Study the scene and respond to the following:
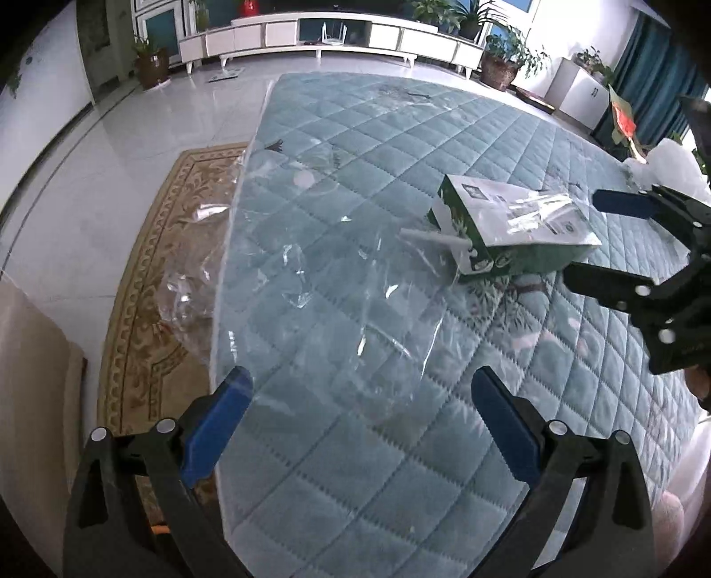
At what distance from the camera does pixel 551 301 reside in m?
0.162

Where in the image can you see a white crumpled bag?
(671, 165)

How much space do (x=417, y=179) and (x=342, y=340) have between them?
0.141 metres

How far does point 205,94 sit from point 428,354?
2.085 m

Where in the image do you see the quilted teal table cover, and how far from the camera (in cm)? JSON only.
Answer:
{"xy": [445, 311], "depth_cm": 14.7}

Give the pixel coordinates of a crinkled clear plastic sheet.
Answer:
(338, 285)

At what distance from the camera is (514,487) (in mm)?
103

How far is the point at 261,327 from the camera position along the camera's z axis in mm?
131

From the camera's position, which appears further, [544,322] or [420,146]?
[420,146]

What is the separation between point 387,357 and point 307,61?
8.229 feet

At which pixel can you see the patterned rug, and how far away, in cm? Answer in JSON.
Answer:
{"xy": [146, 285], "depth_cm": 61.6}

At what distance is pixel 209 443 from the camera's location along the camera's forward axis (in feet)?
0.224

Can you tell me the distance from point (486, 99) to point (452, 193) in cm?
39.7

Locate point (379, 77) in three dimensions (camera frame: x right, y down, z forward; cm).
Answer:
(3.4, -33.2, 32.2)

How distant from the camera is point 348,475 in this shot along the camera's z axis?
104 mm

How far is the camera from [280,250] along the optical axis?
0.503 ft

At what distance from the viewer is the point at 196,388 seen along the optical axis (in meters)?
0.520

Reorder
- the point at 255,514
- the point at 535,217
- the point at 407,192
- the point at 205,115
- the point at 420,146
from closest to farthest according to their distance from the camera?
the point at 255,514 < the point at 535,217 < the point at 407,192 < the point at 420,146 < the point at 205,115

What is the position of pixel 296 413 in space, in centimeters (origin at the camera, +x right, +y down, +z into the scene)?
(-2.8, 5.5, 11.5)

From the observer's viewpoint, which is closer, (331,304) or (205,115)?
(331,304)

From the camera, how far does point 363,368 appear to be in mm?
128
